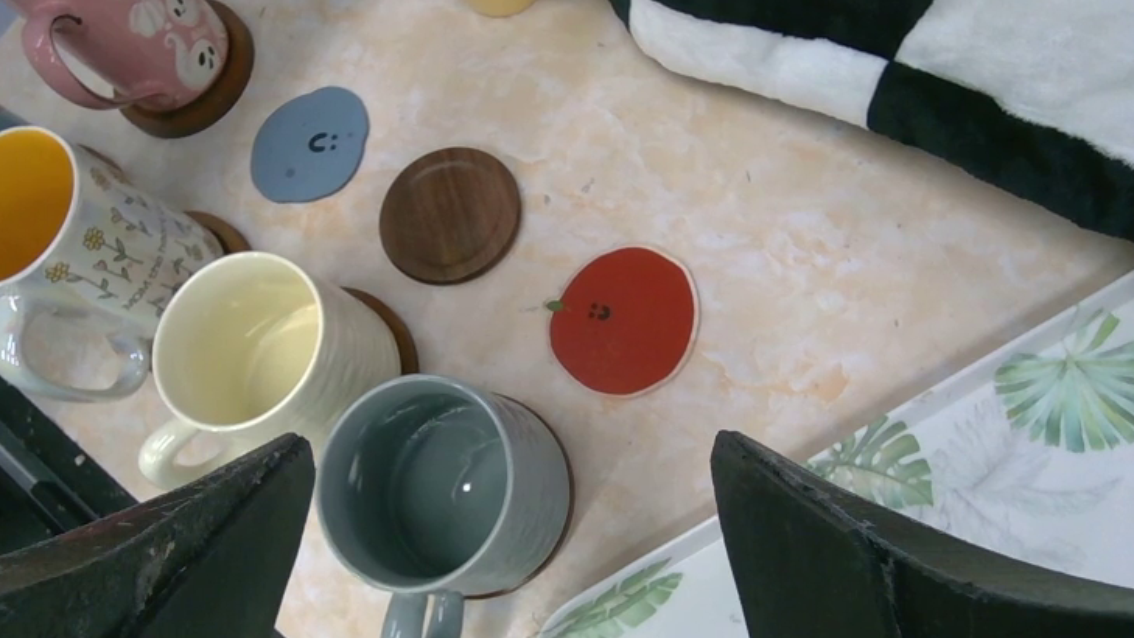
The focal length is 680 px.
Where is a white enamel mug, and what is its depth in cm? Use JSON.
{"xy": [274, 347], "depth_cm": 39.7}
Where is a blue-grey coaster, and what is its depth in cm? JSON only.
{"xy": [311, 137], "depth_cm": 45.0}
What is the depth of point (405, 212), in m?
0.416
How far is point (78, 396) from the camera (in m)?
0.351
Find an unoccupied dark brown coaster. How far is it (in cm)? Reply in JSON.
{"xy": [448, 224], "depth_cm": 40.7}
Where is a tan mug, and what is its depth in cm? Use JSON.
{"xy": [128, 243], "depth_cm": 34.3}
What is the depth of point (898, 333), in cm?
34.3
